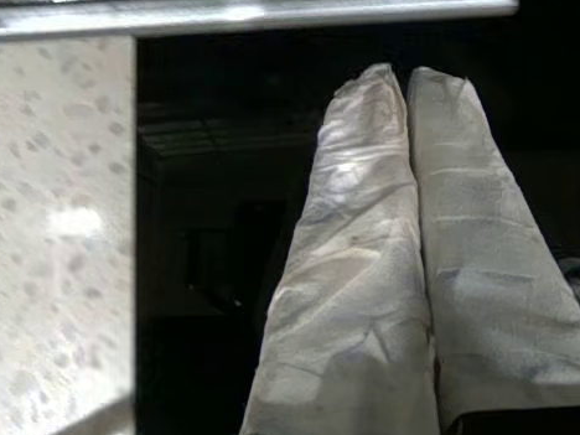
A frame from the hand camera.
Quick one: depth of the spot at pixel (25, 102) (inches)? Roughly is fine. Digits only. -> 7
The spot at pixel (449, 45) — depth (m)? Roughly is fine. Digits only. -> 0.17
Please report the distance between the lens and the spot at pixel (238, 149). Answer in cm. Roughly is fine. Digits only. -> 17
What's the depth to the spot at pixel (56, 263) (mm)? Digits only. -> 170
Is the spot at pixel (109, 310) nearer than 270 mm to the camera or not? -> Yep
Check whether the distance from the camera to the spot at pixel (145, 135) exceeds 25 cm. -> Nope
